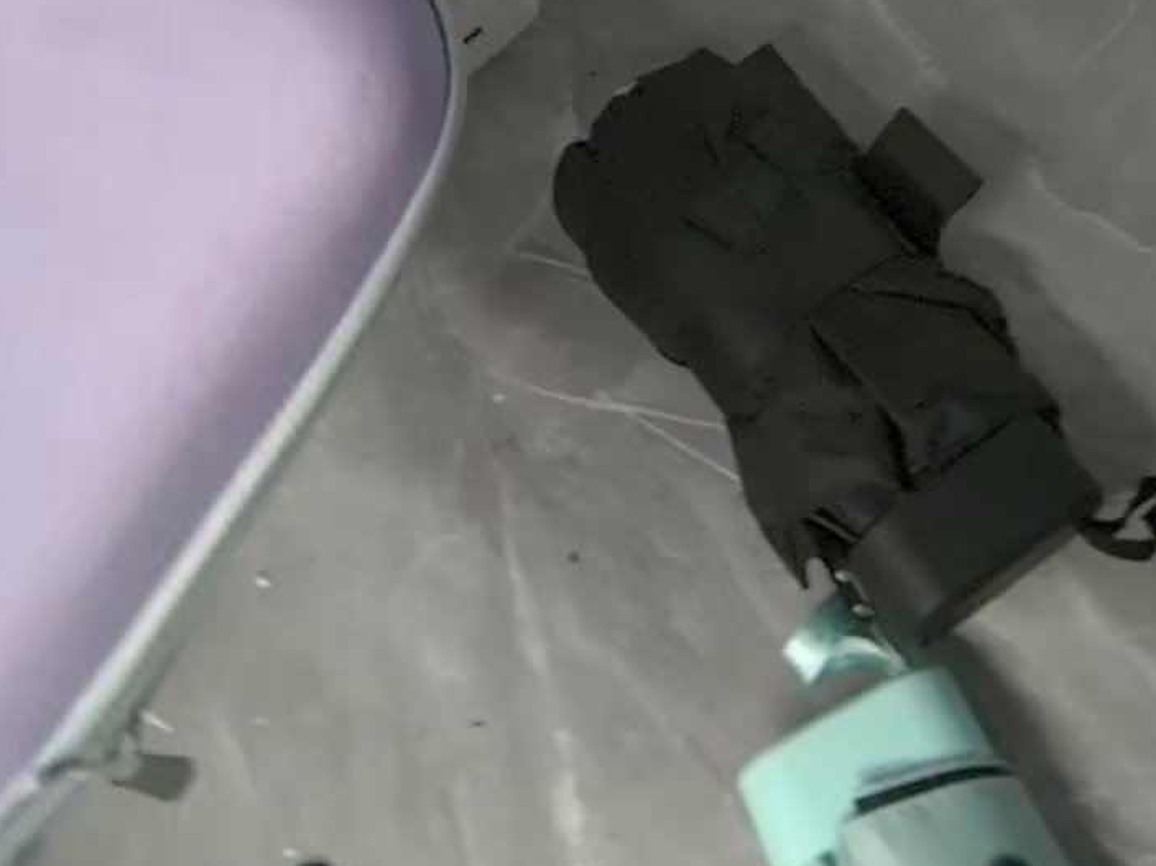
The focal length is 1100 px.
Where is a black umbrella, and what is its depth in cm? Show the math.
Position in the image: (826, 327)
Opposite edges: (610, 102), (1055, 544)
Span in the image = sqrt((1055 - 610)^2 + (544 - 102)^2) = 627 px
Actual span ≈ 15.9 cm
Distance from the camera = focal length * actual span / span in the image = 1100 * 15.9 / 627 = 27.9 cm
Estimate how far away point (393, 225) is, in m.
0.139
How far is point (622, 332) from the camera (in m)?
0.342
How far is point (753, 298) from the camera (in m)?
0.275
